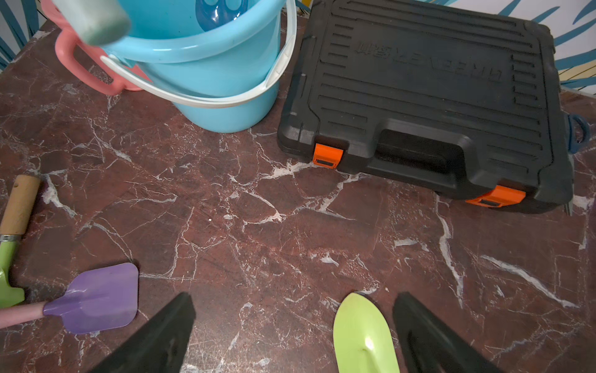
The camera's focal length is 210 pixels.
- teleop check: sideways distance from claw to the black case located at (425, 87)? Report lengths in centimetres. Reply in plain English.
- Looks like 17.7 centimetres to the right.
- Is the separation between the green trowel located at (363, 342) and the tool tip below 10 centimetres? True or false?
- false
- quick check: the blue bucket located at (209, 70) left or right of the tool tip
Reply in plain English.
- Left.
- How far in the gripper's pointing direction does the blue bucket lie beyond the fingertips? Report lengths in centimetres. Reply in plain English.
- About 16.4 centimetres, forward only.
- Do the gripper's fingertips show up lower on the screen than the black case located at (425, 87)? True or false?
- True.
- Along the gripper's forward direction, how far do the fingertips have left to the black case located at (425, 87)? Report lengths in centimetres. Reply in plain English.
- Close to 24.5 centimetres.
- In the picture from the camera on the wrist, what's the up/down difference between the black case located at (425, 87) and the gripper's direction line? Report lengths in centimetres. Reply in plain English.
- A correction of 7.0 centimetres up.
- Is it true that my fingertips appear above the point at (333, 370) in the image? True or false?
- True.
